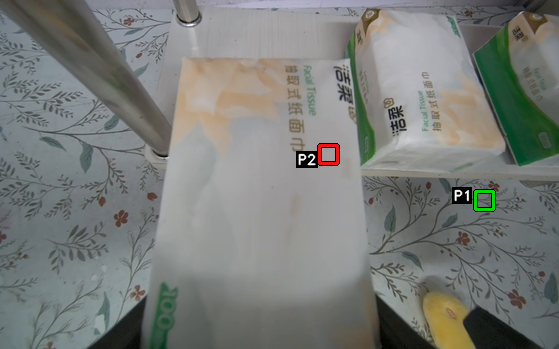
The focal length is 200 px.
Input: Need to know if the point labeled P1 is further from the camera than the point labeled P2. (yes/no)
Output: Yes.
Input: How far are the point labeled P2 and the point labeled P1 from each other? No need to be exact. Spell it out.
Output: Thirty-one centimetres.
